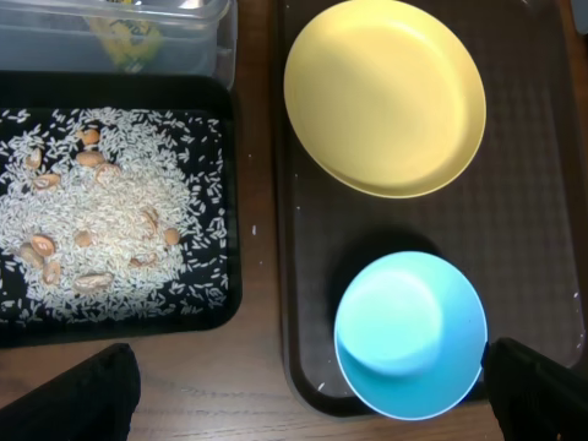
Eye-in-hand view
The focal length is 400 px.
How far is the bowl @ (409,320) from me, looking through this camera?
Estimated at 12.9 inches.
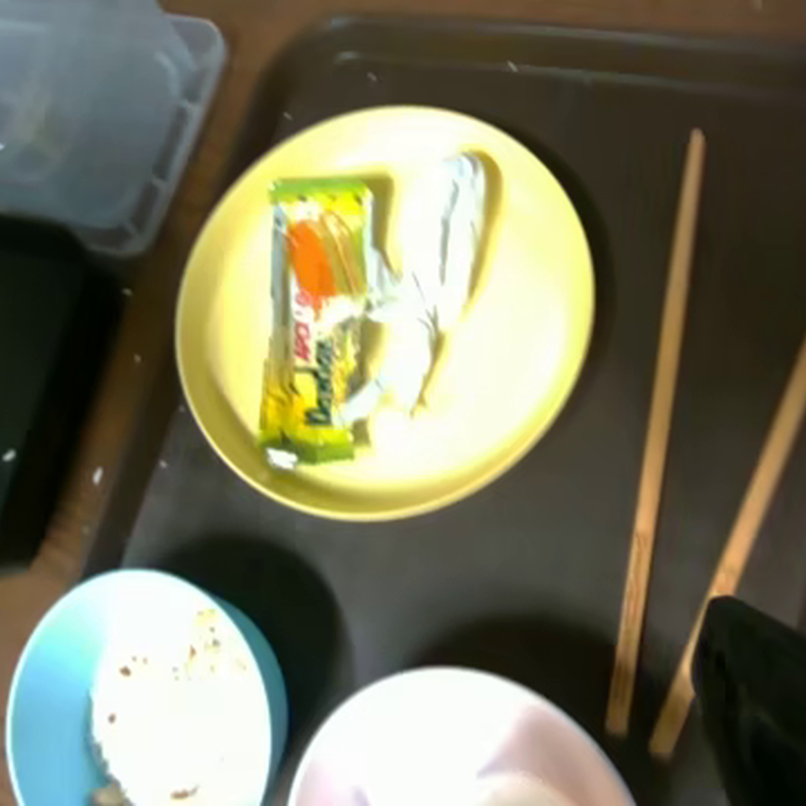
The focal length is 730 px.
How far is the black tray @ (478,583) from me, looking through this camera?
Estimated at 11.5 inches.
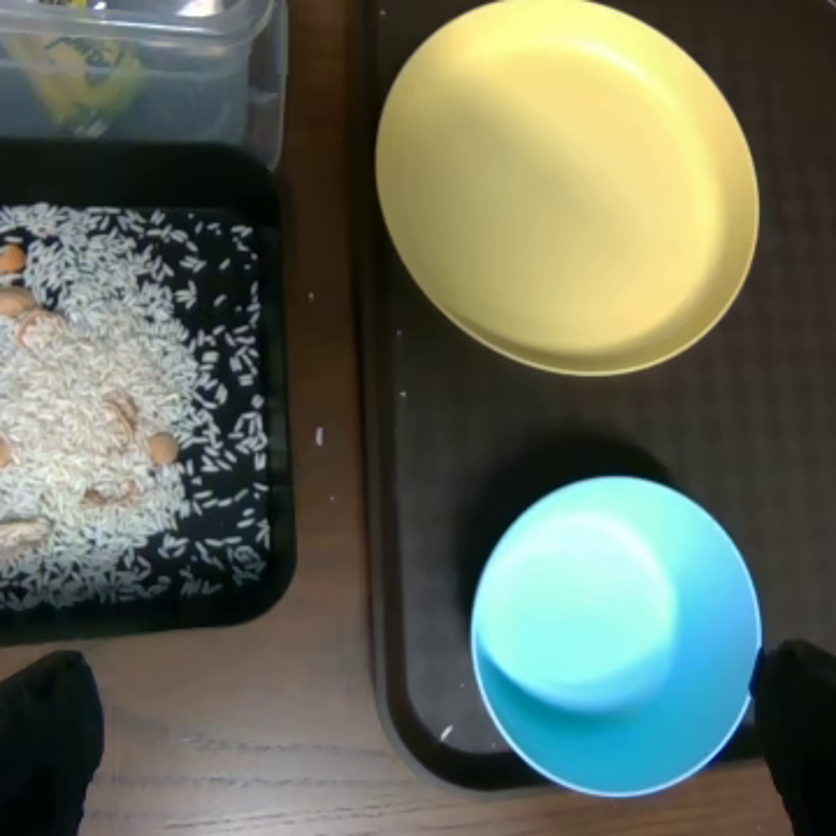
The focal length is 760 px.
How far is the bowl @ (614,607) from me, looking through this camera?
Estimated at 12.9 inches.
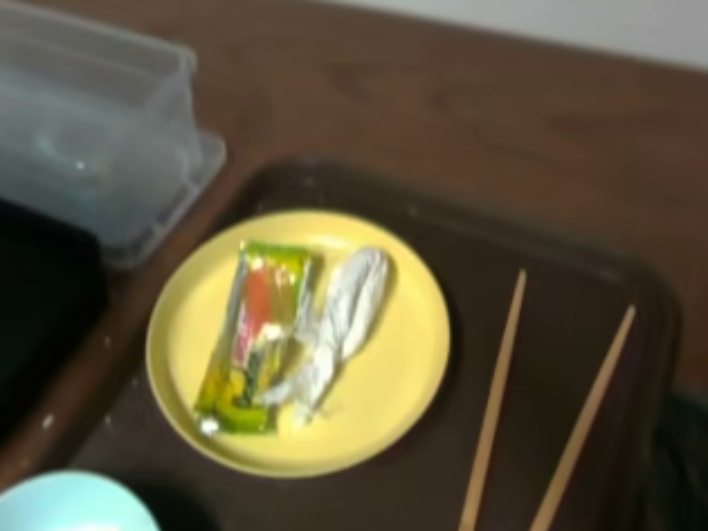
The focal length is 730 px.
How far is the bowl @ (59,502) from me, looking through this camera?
Estimated at 14.9 inches.
